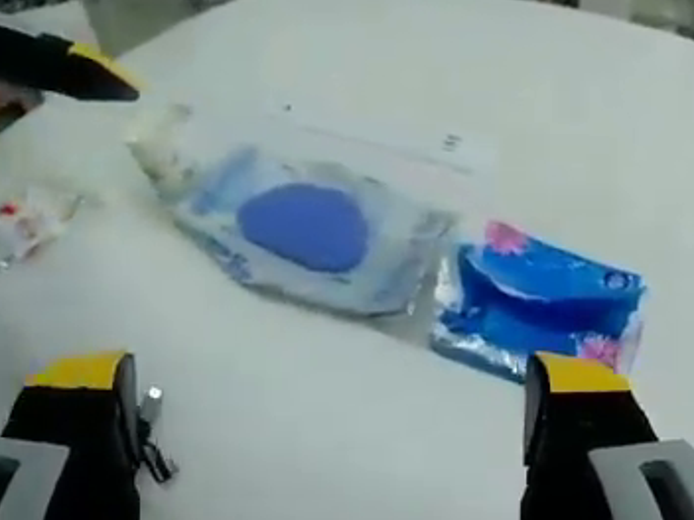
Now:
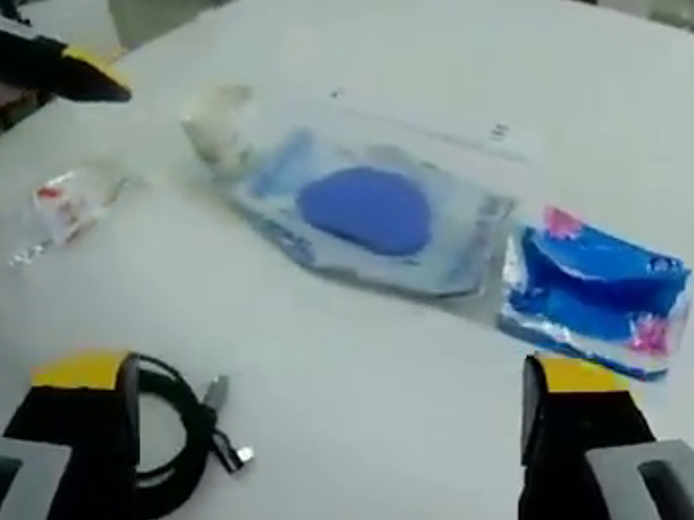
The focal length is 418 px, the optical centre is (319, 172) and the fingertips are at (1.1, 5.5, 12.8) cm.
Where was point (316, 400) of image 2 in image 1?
[245, 416]
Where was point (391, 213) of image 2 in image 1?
[327, 230]
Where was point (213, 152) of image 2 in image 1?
[157, 170]
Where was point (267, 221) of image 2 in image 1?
[208, 238]
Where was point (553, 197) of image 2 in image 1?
[498, 211]
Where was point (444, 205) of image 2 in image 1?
[381, 222]
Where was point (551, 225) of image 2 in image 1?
[493, 240]
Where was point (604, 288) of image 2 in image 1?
[546, 308]
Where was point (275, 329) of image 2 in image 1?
[209, 345]
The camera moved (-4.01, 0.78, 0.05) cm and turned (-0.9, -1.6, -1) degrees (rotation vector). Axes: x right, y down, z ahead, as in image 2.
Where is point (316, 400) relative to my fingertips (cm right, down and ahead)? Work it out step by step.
Same point in image 1: (245, 416)
Lens distortion: too large to triangulate
Estimated depth: about 21.7 cm
Right of the camera: about -0.2 cm
Down from the camera: about 13.3 cm
Offset = (right, down, depth) - fingertips = (-0.2, 13.3, 21.7) - (1.1, 5.5, 12.8) = (-1.3, 7.8, 8.9) cm
If I closed now, would that point be between the fingertips? no
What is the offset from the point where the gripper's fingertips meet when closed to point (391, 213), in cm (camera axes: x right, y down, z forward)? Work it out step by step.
Same point in image 1: (327, 230)
Lens distortion: small
Without the rotation = (327, 230) rotated by (0.9, 1.6, 1) degrees = (338, 224)
Shift in x = 338 - 391 = -53 px
Pixels from centre = 338 - 319 = 19 px
Depth = (focal length * move right - pixels from centre * move ahead) / shift = (418 * (-4.01) - 19 * 0.05) / (-53) = (-1676.18 - 0.95) / (-53) = -1677.13 / (-53) = 31.6 cm
Right of the camera = (x - centre x) * depth / focal length = (391 - 319) * 31.6 / 418 = 5.4 cm
Down from the camera = (y - centre y) * depth / focal length = (213 - 172) * 31.6 / 418 = 3.1 cm
Offset = (right, down, depth) - fingertips = (5.4, 3.1, 31.6) - (1.1, 5.5, 12.8) = (4.3, -2.4, 18.8) cm
If I closed now, would that point be between the fingertips? no
